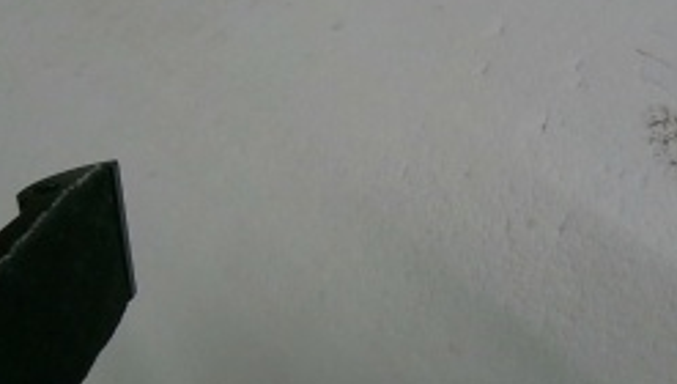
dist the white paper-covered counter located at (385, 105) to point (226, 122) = 5.1 cm
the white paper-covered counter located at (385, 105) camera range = 18.5 cm
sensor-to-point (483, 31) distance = 19.6 cm
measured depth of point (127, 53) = 21.5 cm
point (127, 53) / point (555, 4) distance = 15.2 cm
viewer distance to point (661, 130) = 16.6 cm
